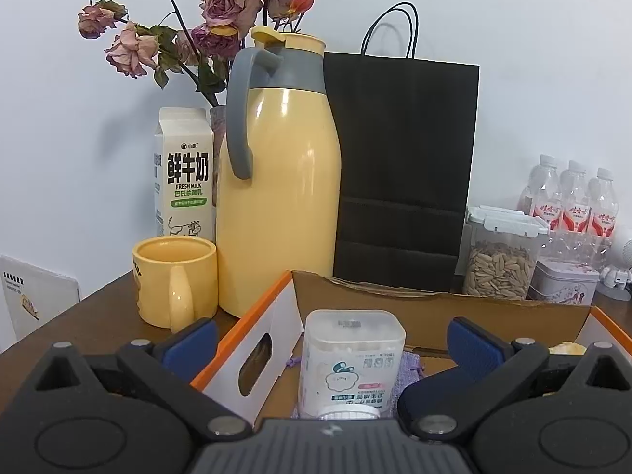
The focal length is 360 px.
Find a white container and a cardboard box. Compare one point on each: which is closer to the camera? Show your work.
White container: pixel (353, 350), depth: about 21.3 cm
Cardboard box: pixel (278, 315), depth: about 30.4 cm
Compare the depths: 21.3 < 30.4
Closer: white container
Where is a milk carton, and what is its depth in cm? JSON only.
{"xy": [184, 135], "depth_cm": 43.3}
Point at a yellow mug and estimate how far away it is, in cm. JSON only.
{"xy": [176, 269], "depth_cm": 32.0}
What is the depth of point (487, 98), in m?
0.53
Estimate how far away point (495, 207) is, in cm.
53.9
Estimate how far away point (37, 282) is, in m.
0.75
